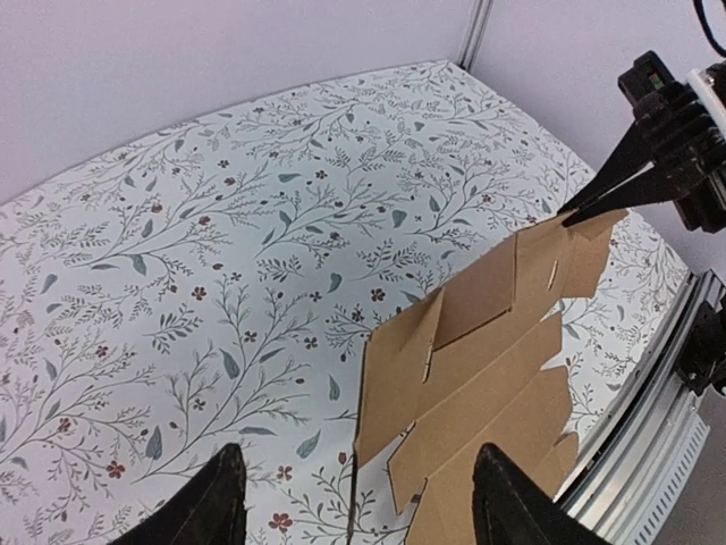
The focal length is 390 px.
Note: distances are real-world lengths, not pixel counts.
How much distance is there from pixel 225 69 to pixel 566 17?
0.665 m

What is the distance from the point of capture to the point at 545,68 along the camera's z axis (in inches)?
27.41

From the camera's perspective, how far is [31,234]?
0.406 m

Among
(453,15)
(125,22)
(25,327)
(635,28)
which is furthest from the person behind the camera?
(453,15)

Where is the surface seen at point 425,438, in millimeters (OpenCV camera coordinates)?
(42, 108, 226)

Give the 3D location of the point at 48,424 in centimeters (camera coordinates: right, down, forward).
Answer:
(-32.0, 16.2, 28.6)

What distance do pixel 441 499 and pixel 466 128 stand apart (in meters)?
0.597

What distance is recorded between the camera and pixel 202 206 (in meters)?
0.470

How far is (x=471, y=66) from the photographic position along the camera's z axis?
859mm

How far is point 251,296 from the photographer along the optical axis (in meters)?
0.407

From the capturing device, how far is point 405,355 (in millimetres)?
159

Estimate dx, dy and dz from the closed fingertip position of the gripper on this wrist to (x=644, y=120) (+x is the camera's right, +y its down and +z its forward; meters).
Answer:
(0.099, -0.104, 0.011)

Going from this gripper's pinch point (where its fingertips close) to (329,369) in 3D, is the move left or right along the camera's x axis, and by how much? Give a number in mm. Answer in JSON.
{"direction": "left", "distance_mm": 30}

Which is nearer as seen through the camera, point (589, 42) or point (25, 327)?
point (25, 327)

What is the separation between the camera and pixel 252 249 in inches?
17.37

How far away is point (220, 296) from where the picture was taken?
40.1 cm

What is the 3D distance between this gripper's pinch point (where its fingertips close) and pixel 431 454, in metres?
0.165

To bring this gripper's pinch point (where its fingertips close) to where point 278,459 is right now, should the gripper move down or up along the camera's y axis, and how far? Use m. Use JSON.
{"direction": "down", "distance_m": 0.121}

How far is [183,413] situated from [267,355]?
0.103 meters

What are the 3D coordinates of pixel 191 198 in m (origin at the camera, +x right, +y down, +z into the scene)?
(-0.223, -0.091, 0.474)

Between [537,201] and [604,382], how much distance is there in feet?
0.974

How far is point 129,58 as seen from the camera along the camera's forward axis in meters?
0.433

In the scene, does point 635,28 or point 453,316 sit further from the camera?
point 635,28

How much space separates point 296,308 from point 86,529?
1.052ft

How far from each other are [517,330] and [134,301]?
388 mm

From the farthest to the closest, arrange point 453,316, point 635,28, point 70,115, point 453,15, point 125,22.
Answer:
point 453,15
point 635,28
point 70,115
point 125,22
point 453,316

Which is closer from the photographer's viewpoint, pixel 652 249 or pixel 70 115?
pixel 70 115
